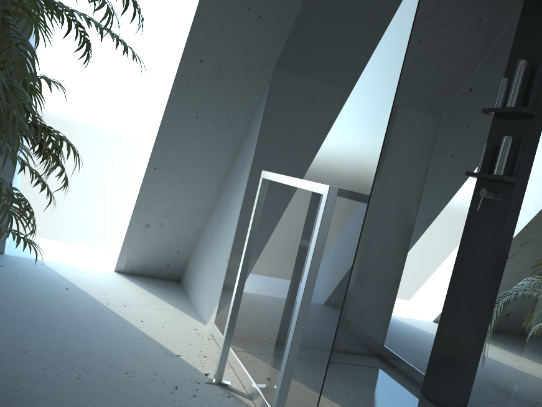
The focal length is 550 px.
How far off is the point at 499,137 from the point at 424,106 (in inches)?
22.0

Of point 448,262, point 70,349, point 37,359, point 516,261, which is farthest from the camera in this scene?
point 448,262

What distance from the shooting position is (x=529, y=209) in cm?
234

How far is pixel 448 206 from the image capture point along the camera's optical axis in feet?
9.31

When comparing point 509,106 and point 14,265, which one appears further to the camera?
point 14,265

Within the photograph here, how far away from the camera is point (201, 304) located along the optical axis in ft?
10.1

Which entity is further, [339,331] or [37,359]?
[339,331]

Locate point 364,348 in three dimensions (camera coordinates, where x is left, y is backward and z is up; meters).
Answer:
(-0.53, -3.09, -0.81)

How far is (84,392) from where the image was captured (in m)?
1.83

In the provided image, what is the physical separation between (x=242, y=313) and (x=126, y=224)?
53.7 inches

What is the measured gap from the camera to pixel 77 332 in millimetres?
2362

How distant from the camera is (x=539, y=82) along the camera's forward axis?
7.73ft

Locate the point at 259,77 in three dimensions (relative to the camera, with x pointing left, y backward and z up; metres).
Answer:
(0.06, -2.74, 0.62)

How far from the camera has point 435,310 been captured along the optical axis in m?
2.77

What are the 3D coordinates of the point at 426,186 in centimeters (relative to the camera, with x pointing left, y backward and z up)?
(-86, -305, 10)

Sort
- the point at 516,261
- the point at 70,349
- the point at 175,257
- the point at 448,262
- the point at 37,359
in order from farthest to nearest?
the point at 175,257 → the point at 448,262 → the point at 516,261 → the point at 70,349 → the point at 37,359

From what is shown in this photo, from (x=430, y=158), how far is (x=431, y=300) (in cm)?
78

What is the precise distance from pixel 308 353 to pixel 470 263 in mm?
1119

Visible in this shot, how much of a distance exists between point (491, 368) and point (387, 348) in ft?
2.57

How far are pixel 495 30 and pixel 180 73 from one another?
5.09 feet

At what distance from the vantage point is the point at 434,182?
2998 millimetres

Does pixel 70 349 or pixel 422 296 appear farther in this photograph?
pixel 422 296

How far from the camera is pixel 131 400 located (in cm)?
186
